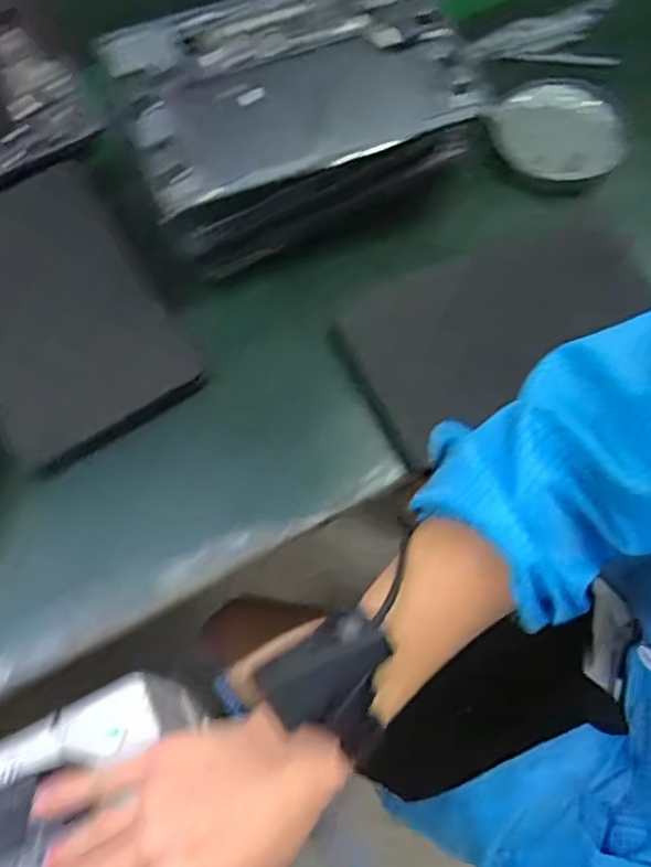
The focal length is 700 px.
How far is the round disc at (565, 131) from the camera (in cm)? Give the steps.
Endpoints: (489, 131), (625, 131)
Actual size ≈ 12.6 cm
Size in pixels = 625 - 489 = 136 px
Distance from the camera = focal length × actual size / size in pixels = 700 × 12.6 / 136 = 64.9 cm
